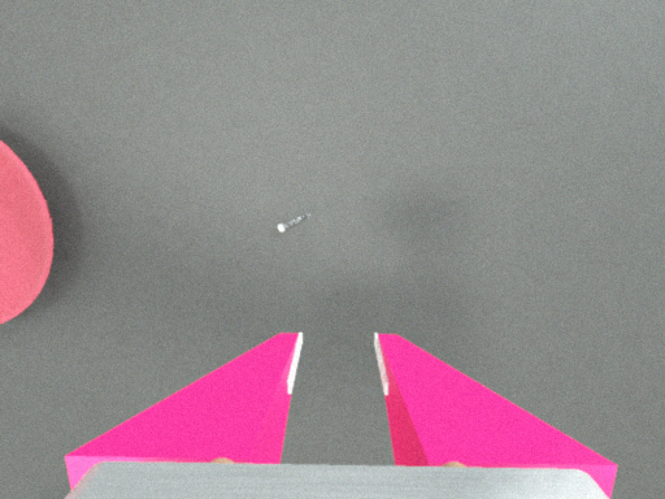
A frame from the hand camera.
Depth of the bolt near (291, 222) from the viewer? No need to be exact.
About 229 mm
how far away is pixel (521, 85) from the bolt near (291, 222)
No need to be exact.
About 162 mm
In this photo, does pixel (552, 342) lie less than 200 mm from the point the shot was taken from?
No
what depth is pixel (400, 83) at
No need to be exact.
About 214 mm
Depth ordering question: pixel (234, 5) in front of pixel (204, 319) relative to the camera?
Yes
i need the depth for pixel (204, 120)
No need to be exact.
About 221 mm
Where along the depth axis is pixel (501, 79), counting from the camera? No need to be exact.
About 213 mm
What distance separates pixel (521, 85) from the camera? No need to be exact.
About 213 mm
